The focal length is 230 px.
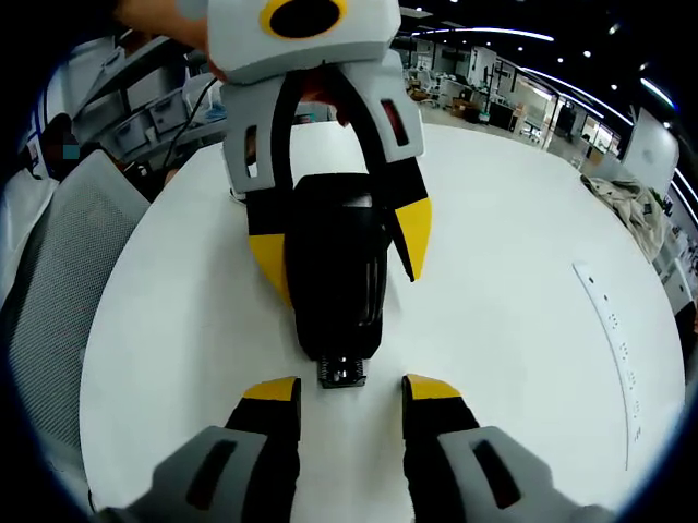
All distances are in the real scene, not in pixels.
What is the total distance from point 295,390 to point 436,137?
1.538ft

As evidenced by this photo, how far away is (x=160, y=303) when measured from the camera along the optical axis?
151 mm

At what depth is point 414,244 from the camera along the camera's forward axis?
0.392 ft

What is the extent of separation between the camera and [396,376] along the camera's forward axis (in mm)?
126

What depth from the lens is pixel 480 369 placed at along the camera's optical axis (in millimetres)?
124

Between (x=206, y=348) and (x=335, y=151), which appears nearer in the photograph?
(x=206, y=348)

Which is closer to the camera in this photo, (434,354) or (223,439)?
(223,439)

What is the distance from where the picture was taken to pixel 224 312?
15.0 cm

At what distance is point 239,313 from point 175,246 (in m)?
0.13

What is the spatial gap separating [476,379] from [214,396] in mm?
168

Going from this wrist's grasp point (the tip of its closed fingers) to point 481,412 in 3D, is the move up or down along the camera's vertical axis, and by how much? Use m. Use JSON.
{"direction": "down", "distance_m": 0.027}

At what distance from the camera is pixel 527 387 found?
4.39 inches

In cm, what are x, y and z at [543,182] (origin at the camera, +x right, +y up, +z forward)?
(37.3, 17.0, 31.4)

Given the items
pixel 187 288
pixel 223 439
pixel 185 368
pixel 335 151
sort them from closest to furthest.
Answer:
pixel 223 439
pixel 185 368
pixel 187 288
pixel 335 151

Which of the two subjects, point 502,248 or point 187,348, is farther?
point 502,248

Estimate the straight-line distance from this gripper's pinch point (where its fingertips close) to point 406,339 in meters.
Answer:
0.04

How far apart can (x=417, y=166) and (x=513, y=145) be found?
0.59 meters

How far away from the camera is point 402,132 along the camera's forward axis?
3.83 inches

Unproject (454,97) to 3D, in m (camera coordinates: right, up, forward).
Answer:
(2.037, 3.470, 3.375)

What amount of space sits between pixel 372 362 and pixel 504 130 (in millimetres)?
5184

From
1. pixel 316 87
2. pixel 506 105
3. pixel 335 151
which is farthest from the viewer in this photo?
pixel 506 105

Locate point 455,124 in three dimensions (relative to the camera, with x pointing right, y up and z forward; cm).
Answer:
(162.1, 229.8, 288.8)

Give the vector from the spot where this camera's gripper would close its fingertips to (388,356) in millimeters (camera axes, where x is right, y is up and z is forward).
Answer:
(18, 8, 8)

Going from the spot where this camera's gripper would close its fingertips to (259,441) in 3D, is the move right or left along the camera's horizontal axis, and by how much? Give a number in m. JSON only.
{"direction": "left", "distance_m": 0.033}

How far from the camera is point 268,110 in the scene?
8.6 centimetres

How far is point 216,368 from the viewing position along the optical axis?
0.405 ft

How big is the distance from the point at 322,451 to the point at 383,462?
34 mm
